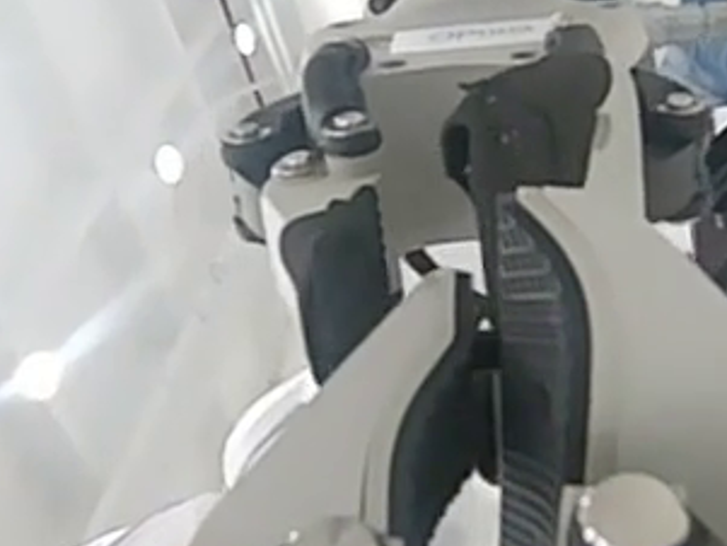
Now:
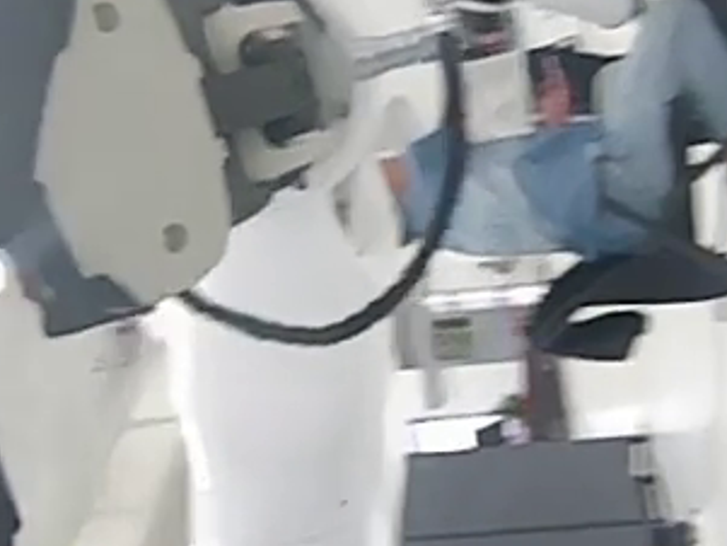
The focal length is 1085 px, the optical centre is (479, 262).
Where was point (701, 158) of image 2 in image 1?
out of view
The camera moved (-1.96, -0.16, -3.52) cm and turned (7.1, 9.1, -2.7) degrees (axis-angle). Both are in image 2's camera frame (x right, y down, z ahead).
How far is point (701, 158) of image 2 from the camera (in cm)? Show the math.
Match in image 1: out of view, so can't triangulate
Depth by eye ≈ 273.1 cm
